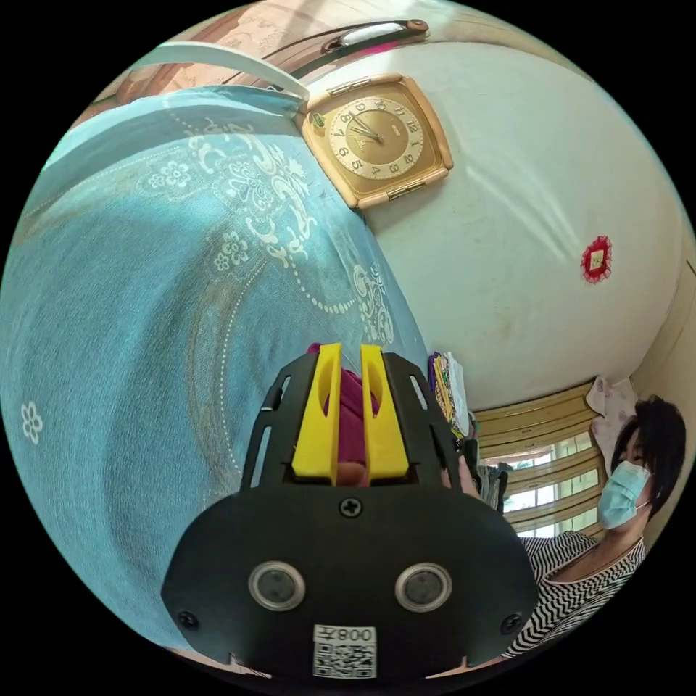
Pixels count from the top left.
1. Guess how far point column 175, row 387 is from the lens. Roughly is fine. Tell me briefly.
I'd say 132 mm.
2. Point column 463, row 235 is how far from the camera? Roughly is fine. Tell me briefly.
Point column 463, row 235 sits about 723 mm away.
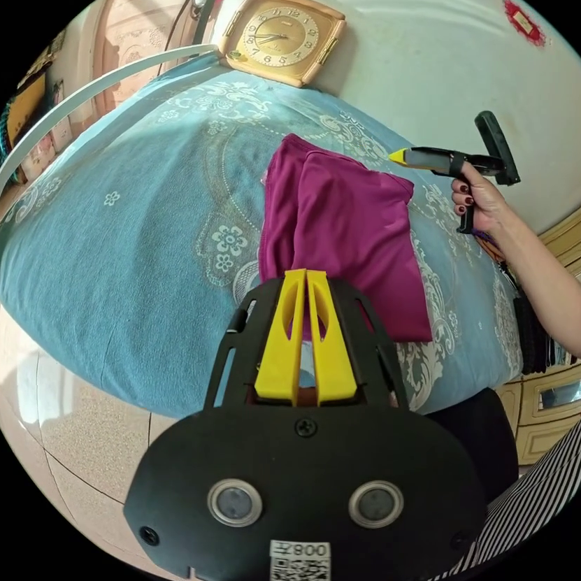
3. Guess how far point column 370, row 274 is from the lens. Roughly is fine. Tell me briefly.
I'd say 295 mm.
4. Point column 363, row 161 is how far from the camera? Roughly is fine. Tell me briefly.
Point column 363, row 161 sits about 467 mm away.
